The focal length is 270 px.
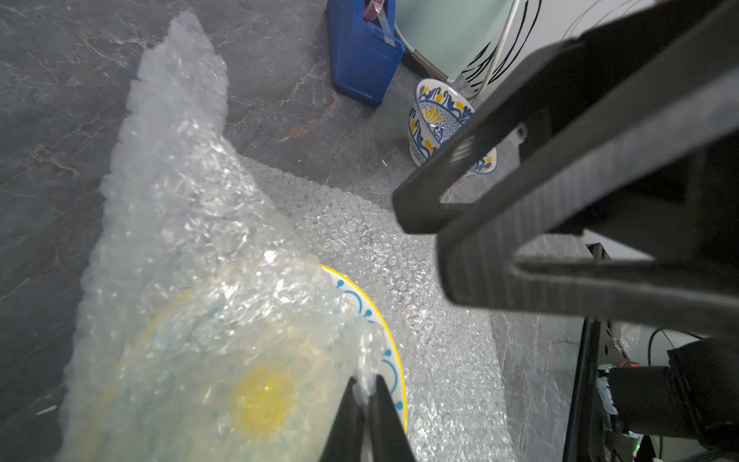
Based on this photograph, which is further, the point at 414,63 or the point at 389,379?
the point at 414,63

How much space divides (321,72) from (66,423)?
30.2 centimetres

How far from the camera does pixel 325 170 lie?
238 millimetres

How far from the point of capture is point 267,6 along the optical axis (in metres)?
0.28

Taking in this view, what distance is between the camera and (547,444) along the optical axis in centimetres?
26.0

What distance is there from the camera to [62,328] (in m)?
0.12

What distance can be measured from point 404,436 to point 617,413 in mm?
393

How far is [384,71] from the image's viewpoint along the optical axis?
0.28 m

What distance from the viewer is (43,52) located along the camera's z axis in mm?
154

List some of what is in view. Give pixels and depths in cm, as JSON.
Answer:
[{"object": "tape dispenser", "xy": [364, 56], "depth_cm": 26.5}]

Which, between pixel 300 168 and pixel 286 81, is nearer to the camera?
pixel 300 168

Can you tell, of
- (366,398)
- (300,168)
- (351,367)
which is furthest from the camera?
(300,168)

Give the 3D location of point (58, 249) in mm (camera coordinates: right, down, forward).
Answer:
(-150, 8, 127)

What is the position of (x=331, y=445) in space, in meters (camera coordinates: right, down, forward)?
(-0.009, 0.047, 0.064)

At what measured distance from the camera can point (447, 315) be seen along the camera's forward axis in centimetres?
25.2

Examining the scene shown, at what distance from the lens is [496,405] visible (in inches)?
9.57

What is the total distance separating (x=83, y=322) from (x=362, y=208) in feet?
0.61

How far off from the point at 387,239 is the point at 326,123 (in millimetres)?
122
